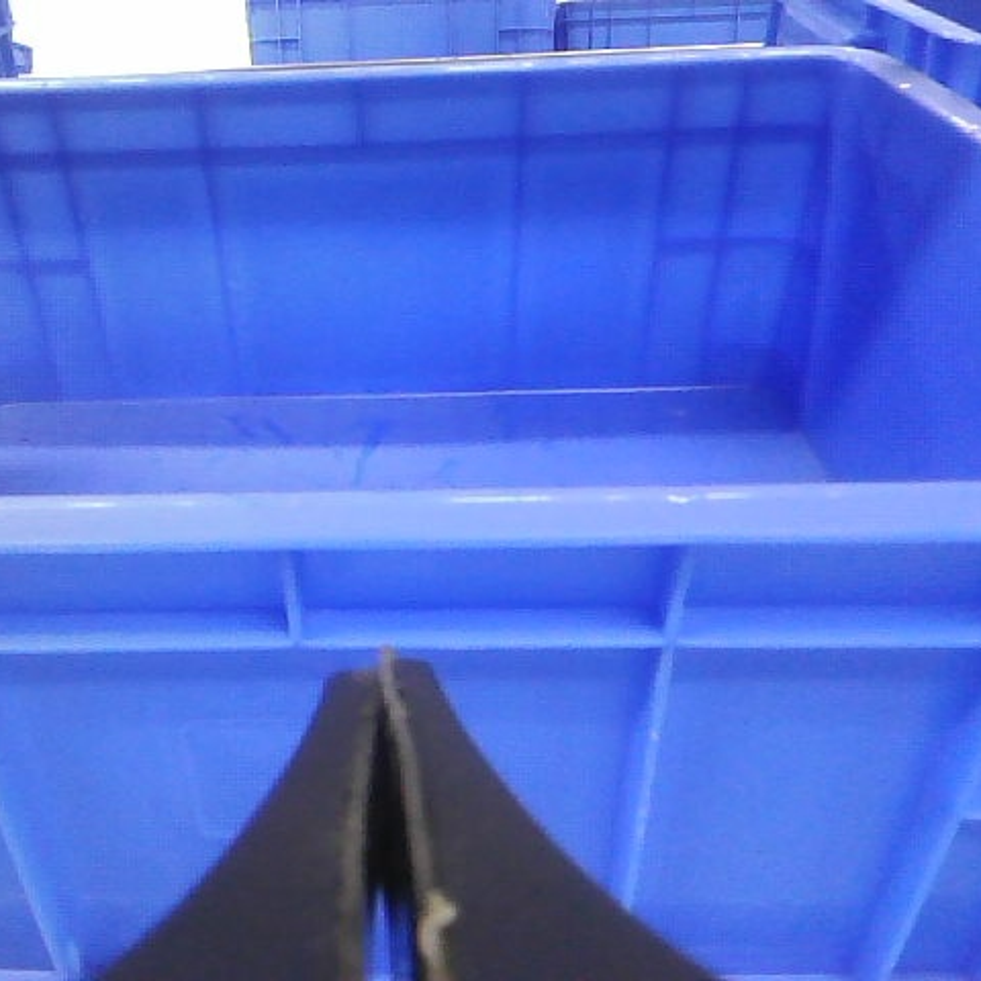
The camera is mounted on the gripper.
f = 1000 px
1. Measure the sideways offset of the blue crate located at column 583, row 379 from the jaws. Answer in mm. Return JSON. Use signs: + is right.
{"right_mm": 105}
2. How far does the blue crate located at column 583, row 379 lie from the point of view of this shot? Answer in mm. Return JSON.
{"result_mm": 505}
